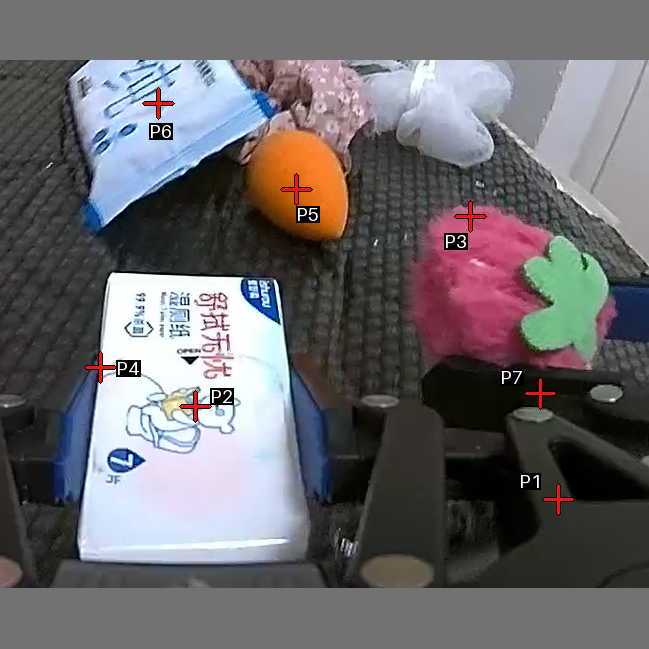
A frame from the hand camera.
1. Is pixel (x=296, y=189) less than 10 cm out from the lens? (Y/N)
N
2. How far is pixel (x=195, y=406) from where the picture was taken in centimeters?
13.6 cm
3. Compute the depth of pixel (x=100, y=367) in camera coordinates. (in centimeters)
13.9 cm
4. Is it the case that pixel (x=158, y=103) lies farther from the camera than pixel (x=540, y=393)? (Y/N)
Y
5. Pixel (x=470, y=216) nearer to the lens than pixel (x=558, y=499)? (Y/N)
N
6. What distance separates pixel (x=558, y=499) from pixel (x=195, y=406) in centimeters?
7.8 cm
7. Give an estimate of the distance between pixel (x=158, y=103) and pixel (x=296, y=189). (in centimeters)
6.8 cm
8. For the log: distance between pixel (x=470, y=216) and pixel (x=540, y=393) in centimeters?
6.0 cm
